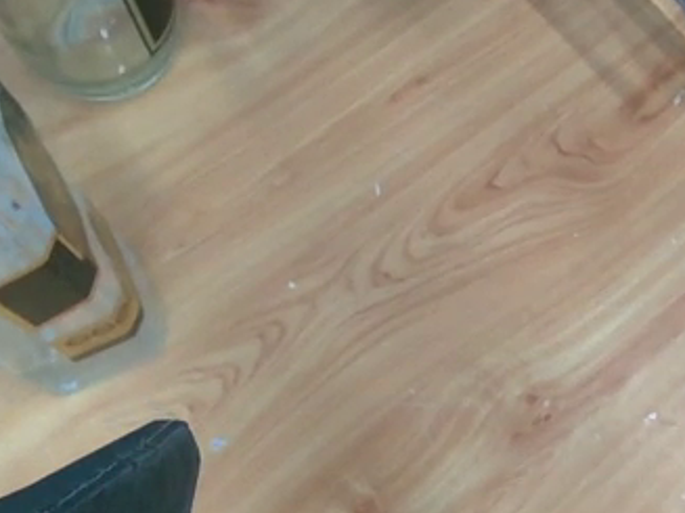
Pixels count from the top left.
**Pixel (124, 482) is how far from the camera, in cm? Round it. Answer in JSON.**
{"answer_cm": 12}

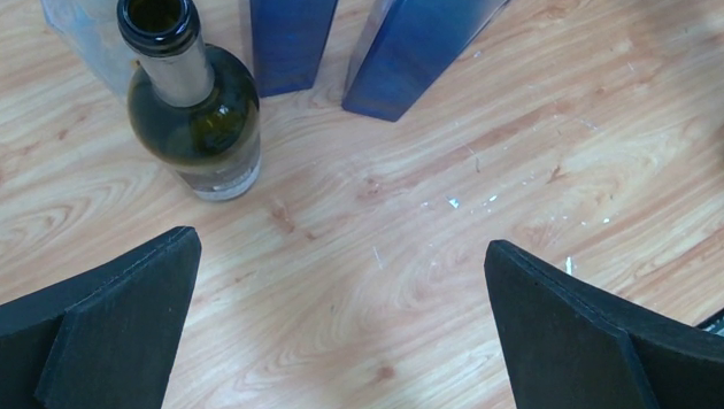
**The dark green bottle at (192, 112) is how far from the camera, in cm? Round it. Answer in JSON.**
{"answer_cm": 25}

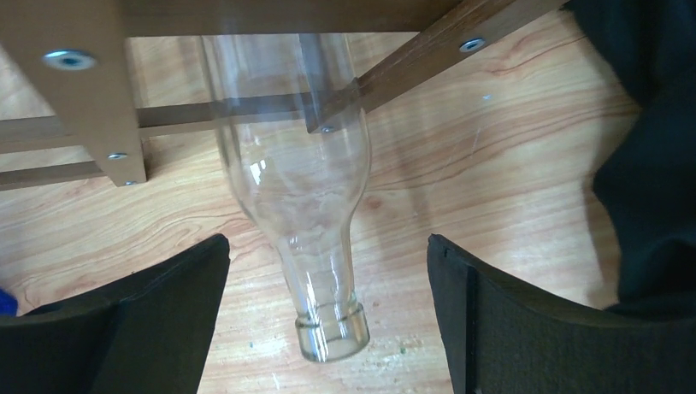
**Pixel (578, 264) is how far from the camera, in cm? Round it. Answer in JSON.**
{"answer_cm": 18}

